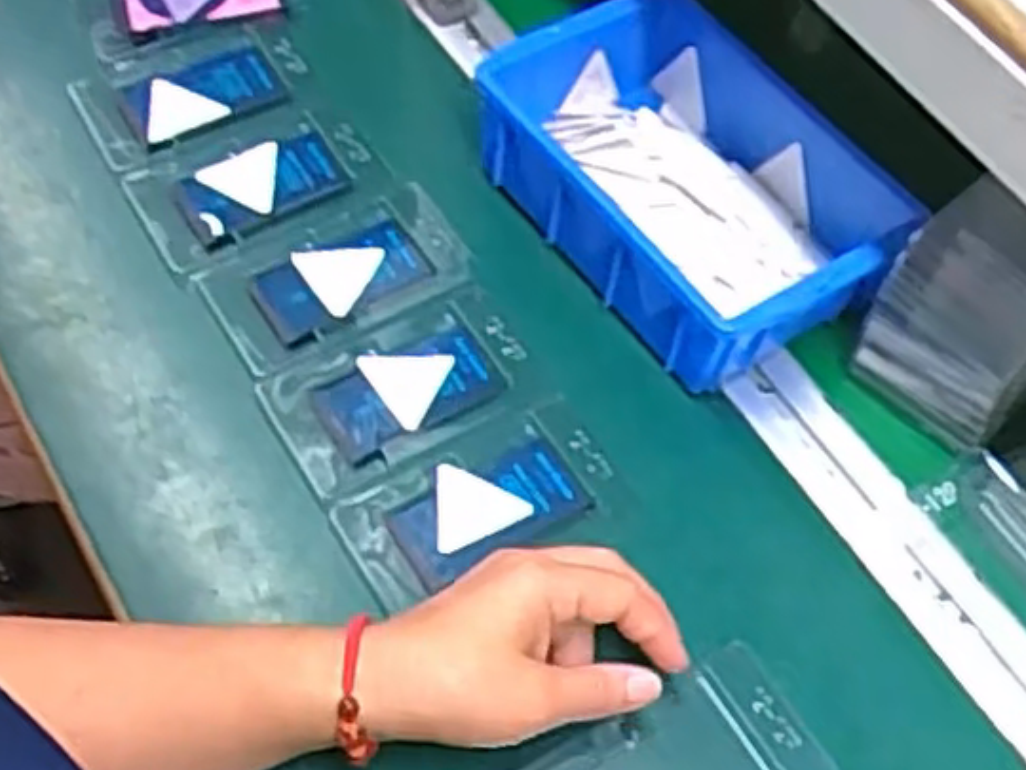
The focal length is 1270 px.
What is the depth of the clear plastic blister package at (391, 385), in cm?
61.1
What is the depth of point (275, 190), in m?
0.67
